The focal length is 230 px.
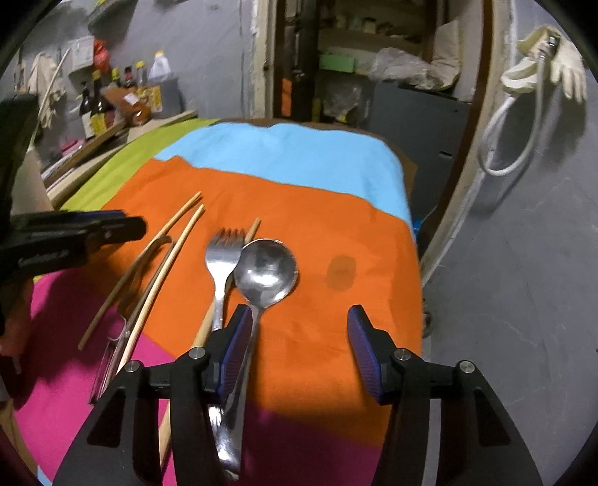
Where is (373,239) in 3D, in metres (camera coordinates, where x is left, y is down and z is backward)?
(-0.063, -0.008, -0.181)

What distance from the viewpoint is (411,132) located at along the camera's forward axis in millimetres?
821

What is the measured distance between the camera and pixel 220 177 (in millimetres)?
246

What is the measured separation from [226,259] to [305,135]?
0.256 m

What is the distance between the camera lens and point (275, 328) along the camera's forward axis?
13.1 centimetres

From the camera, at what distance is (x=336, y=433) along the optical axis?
0.086 metres

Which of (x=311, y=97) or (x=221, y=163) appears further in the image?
(x=311, y=97)

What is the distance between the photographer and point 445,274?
2.745 ft

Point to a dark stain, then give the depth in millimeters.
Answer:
[341,272], 161 millimeters

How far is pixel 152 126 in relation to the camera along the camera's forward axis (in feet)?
1.664

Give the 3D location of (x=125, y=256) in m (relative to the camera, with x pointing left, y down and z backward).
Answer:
(0.153, 0.006, -0.164)

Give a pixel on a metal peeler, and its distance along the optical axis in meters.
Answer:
[112, 355], 0.102 meters

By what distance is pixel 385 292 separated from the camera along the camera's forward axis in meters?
0.147

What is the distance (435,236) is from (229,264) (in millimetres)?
877

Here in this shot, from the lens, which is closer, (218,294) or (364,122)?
(218,294)

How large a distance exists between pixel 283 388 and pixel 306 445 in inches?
1.34

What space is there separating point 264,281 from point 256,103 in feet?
2.158

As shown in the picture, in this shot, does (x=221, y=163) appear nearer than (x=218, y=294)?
No

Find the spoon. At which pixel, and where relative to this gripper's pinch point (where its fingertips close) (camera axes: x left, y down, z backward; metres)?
[267,273], offset (0.020, -0.021, -0.019)

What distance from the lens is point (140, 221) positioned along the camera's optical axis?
0.147 m
